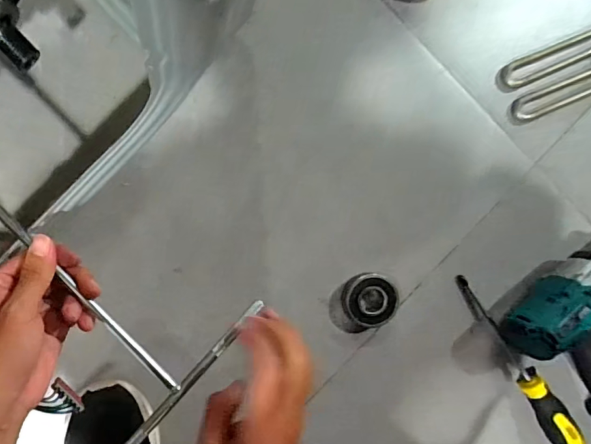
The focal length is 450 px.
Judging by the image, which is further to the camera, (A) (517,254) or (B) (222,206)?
(A) (517,254)

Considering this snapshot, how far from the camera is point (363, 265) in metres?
0.533

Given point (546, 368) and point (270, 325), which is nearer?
point (270, 325)

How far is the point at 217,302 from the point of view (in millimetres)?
500

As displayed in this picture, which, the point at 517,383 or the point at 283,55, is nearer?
the point at 283,55

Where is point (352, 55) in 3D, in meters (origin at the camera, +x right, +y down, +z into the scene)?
(0.052, -0.171, 0.513)

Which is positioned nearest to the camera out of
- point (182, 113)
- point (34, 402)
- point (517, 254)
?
point (34, 402)

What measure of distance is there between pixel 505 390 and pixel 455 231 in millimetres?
199

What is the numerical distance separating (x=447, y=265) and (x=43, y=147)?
1.528 ft

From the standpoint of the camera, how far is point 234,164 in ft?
1.650

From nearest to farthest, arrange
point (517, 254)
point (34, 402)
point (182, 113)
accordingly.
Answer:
point (34, 402), point (182, 113), point (517, 254)

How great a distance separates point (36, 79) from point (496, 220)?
0.526 m

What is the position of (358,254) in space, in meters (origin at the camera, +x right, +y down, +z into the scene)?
(0.065, 0.039, 0.531)

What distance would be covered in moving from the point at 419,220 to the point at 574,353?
21.6cm

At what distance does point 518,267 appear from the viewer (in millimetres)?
564

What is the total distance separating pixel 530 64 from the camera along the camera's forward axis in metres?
0.565

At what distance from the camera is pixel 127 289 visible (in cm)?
47.8

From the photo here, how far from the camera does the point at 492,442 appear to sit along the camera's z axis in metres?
0.574

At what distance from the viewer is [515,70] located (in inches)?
22.17

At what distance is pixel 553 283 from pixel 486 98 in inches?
8.31

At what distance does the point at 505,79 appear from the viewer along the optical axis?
563 mm

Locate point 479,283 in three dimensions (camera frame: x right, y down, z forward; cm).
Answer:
(20.0, 7.3, 55.5)

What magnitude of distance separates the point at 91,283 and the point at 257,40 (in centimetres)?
31.4
